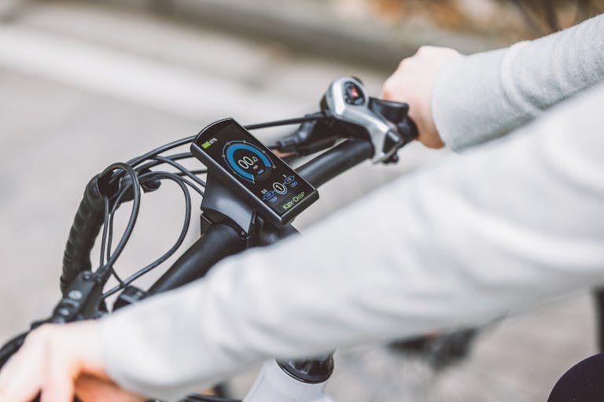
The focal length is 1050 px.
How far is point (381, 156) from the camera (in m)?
0.882
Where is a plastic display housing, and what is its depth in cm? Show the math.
Pixel: (252, 172)
Opposite edges: (200, 131), (303, 210)
Size in pixels = √((303 - 200)² + (210 - 131)²) = 130 px
True size ≈ 9.2 cm
Depth = focal length × true size / size in pixels = 1050 × 9.2 / 130 = 74.3 cm
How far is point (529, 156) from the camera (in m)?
0.575
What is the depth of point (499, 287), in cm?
58.1
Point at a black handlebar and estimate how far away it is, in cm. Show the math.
Pixel: (233, 241)
Opposite edges: (149, 294), (368, 142)
Size in pixels = √((368 - 149)² + (294 - 142)²) = 267 px
True size ≈ 18.7 cm
Depth = focal length × true size / size in pixels = 1050 × 18.7 / 267 = 73.5 cm
